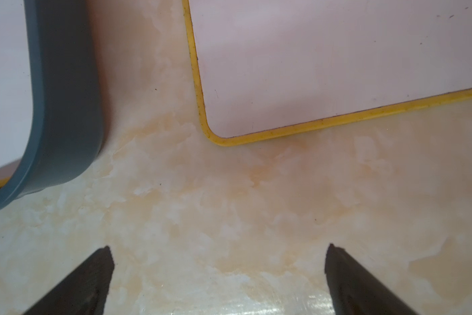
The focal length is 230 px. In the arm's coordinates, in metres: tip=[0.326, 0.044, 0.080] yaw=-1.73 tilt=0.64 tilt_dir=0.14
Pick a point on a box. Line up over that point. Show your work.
Box: at (60, 79)
Going straight down, the gripper lands at: (237, 225)
Gap right in the image ~ -0.101 m
Gap up in the image ~ 0.089 m
Image right, in the arm's axes = (cos(yaw), sin(yaw)) = (cos(-1.73), sin(-1.73)) = (-0.159, -0.987)
Image up, in the arm's axes = (-sin(yaw), cos(yaw)) = (0.987, -0.159)
Move = gap right * image right + gap up * image up = -0.101 * (-0.159, -0.987) + 0.089 * (0.987, -0.159) = (0.104, 0.086) m
New position = tip + move = (0.326, 0.044) + (0.104, 0.086) = (0.430, 0.130) m
Distance to move = sqrt(0.104**2 + 0.086**2) = 0.135 m
Lined up before moving (within 0.02 m)? 0.135 >= 0.02, so no
